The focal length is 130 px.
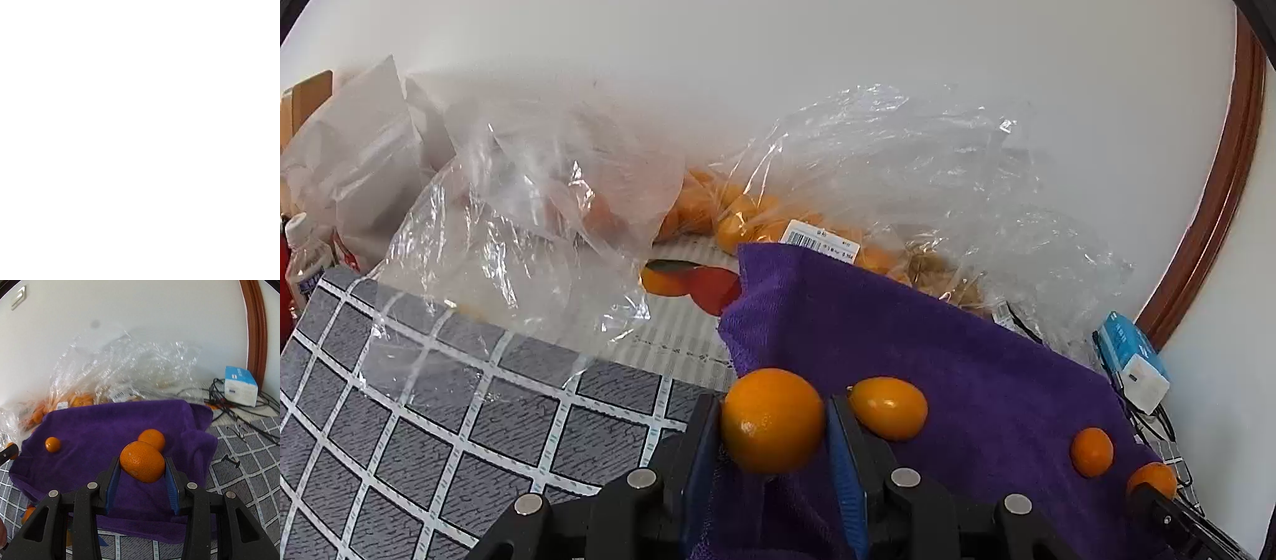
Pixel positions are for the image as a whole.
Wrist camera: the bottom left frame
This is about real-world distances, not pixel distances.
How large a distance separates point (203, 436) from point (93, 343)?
0.363m

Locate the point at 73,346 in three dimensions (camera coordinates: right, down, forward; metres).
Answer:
(-0.146, -0.164, 0.233)

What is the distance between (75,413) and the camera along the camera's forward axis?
0.278 metres

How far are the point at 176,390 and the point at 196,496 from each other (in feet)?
0.923

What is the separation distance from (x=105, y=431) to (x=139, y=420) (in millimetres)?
68

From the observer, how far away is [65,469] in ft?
0.608

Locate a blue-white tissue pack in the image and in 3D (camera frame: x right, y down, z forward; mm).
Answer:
(240, 385), at (227, -83, 233)

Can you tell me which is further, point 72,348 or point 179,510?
point 72,348

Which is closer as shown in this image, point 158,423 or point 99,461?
point 99,461

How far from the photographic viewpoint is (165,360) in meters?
0.279

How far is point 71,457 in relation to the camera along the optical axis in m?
0.204

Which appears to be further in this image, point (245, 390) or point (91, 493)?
point (245, 390)

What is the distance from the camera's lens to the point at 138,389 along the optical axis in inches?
11.26

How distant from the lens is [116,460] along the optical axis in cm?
10.4

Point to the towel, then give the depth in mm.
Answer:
[101,435], 241 mm

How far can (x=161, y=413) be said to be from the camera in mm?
238

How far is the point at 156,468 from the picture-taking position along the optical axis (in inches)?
3.77

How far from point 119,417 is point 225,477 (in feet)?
0.701

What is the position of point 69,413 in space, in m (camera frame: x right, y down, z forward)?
(-0.165, -0.018, 0.280)
